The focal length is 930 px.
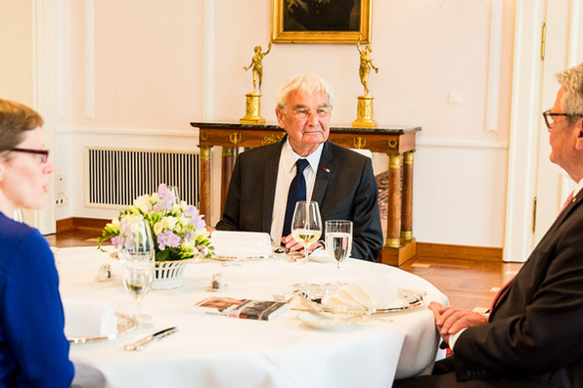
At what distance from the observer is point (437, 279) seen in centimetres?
630

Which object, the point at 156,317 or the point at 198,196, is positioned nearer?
the point at 156,317

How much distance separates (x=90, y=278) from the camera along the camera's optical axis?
8.40ft

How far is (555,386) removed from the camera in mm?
2059

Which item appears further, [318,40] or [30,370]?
[318,40]

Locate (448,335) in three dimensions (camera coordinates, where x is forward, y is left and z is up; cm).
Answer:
(223, -37, -34)

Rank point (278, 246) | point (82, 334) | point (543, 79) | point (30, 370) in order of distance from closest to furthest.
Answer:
point (30, 370), point (82, 334), point (278, 246), point (543, 79)

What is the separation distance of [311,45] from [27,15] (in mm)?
2358

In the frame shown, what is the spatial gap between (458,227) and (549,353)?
200 inches

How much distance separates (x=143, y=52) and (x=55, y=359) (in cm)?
630

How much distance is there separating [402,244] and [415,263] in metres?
0.19

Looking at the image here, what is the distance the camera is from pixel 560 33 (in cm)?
669

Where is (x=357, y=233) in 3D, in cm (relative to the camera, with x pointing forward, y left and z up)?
(341, -24, -14)

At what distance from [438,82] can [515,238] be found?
1.28 m

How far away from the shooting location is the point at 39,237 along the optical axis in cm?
173

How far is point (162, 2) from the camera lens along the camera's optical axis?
7.68m

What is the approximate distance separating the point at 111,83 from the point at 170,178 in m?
0.98

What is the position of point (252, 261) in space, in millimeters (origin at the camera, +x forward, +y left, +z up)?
(2834, 118, -206)

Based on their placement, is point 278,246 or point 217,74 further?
point 217,74

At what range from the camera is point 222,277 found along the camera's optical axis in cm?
252

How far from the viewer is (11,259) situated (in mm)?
1658

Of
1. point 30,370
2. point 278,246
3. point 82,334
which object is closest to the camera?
point 30,370

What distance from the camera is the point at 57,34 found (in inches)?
310
